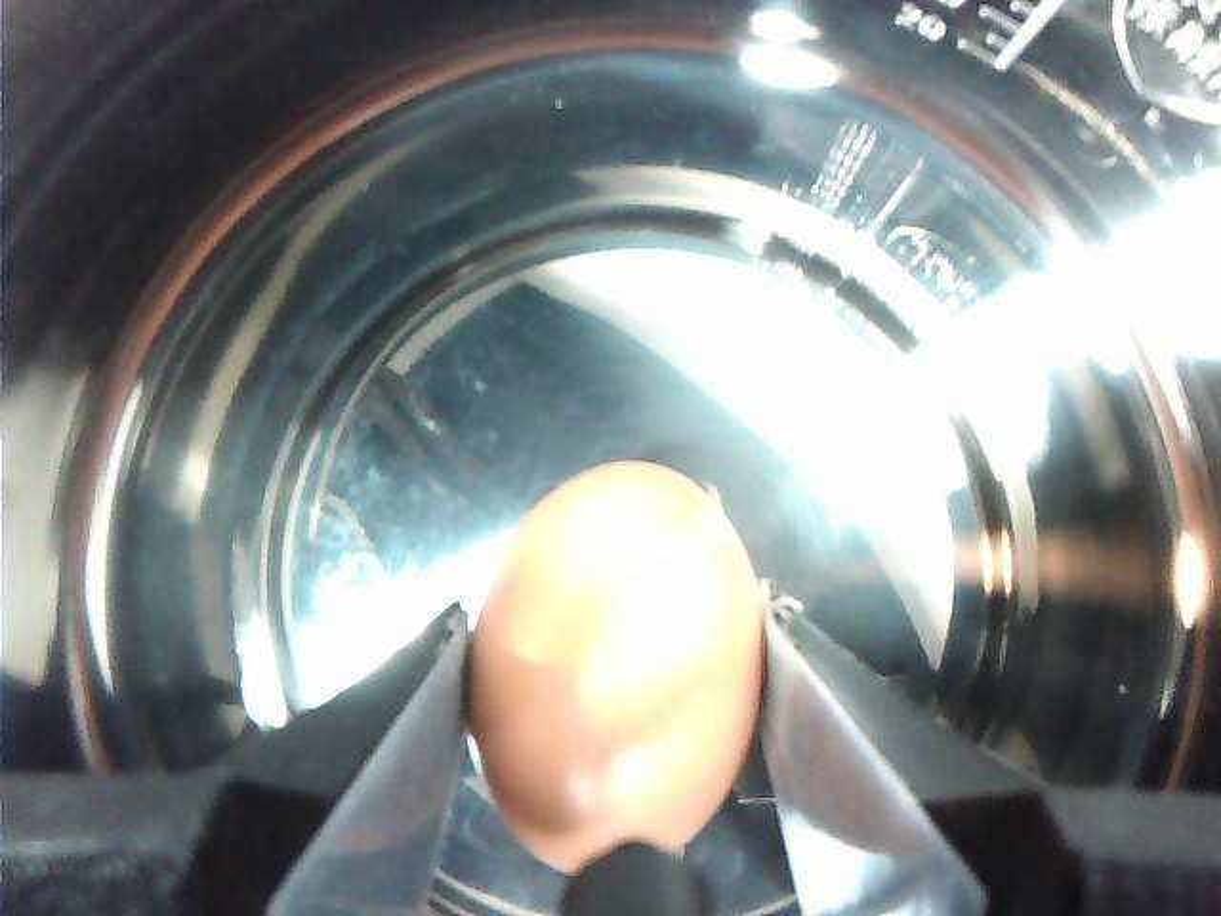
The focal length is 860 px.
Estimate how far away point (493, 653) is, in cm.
11.2
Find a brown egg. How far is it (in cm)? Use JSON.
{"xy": [617, 647], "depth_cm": 10.6}
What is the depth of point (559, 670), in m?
0.106
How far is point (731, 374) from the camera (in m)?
0.167
